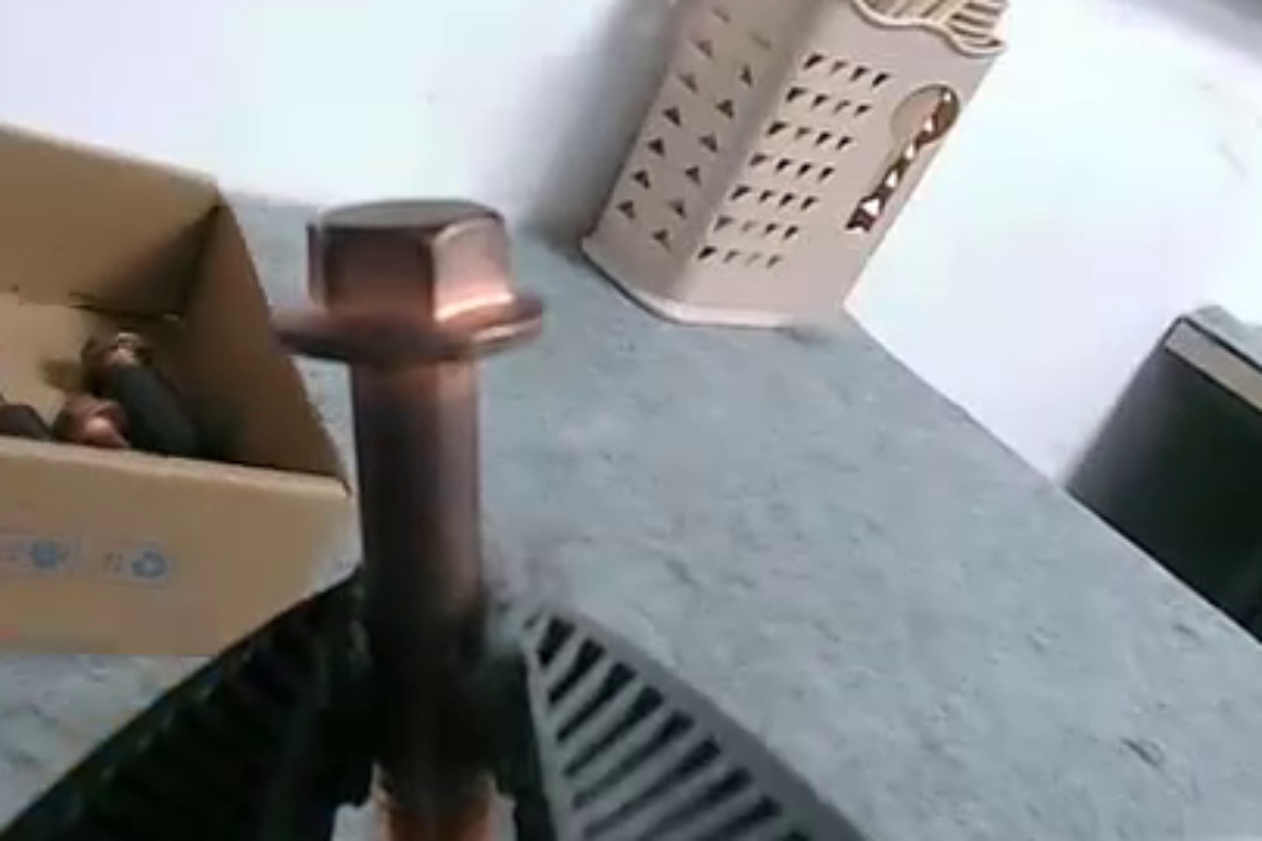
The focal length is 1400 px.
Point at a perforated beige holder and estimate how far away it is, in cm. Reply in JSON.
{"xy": [793, 141], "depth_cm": 60.8}
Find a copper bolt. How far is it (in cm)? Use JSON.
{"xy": [409, 655], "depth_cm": 11.4}
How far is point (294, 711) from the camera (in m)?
0.109
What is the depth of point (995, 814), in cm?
40.6
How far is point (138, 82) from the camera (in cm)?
50.5
